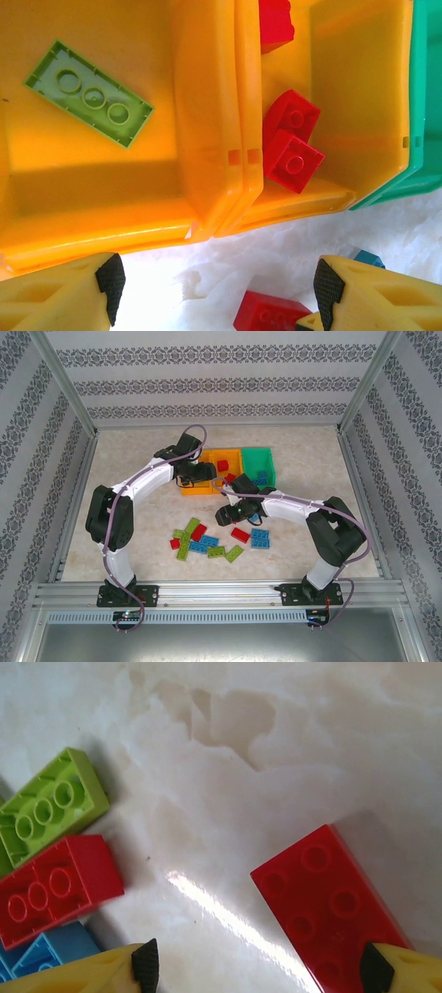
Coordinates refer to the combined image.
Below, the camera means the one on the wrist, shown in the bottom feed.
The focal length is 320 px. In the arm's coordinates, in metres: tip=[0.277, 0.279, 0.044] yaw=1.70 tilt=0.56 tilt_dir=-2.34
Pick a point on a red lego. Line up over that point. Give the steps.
Red lego: pixel (325, 913)
Going straight down, the gripper lands at: (290, 926)
Error right in the image: about 0.017 m
Error up in the image: about 0.011 m
Image right, in the arm's axes = (cos(yaw), sin(yaw)) = (cos(1.70), sin(1.70)) = (-0.129, 0.992)
Image up, in the arm's axes = (-sin(yaw), cos(yaw)) = (-0.992, -0.129)
Move = error right * image right + error up * image up = 0.017 * (-0.129, 0.992) + 0.011 * (-0.992, -0.129) = (-0.013, 0.015) m
New position = tip + move = (0.277, 0.279) + (-0.013, 0.015) = (0.264, 0.294) m
Length of the move = sqrt((-0.013)^2 + 0.015^2) = 0.01985 m
Lined up already (within 0.02 m)? 0.01985 < 0.02, so yes
